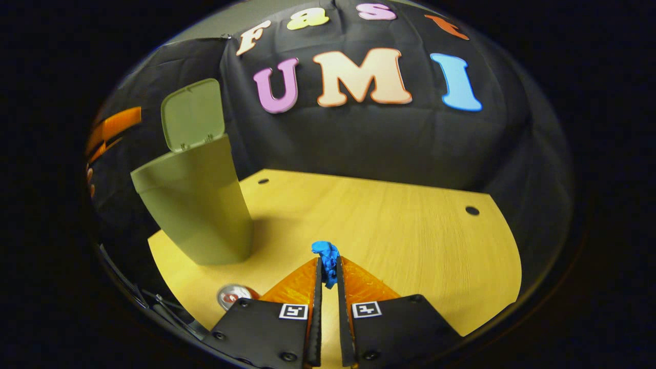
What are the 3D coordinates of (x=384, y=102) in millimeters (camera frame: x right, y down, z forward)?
(218, -409, 490)

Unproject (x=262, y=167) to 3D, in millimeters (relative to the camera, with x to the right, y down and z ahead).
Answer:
(-380, -233, 976)

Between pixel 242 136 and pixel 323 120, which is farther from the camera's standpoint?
pixel 242 136

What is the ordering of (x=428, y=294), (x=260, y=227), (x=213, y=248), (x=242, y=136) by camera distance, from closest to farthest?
(x=428, y=294), (x=213, y=248), (x=260, y=227), (x=242, y=136)

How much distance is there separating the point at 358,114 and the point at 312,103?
8.08 inches

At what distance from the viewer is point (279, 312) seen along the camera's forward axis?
0.06 m

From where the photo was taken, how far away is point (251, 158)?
96.6cm

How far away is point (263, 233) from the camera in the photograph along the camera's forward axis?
0.43m

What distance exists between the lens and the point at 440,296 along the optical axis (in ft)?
0.66

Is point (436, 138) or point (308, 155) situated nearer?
point (436, 138)

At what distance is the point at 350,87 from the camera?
0.50 metres

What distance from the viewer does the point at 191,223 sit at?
22.8 cm

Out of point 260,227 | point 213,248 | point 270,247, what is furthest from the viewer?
point 260,227

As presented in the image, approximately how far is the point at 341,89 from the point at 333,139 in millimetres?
246

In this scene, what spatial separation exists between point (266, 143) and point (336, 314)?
2.989 feet

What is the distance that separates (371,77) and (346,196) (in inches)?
20.54

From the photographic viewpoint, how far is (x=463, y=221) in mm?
371

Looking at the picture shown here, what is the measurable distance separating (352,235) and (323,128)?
52.4 centimetres

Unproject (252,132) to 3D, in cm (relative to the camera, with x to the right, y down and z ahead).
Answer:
(-40.7, -44.1, 83.1)

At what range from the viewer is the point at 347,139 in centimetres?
65.3

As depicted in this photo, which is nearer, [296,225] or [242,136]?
[296,225]

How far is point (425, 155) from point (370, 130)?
9.37 inches

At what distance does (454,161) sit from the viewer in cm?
49.6
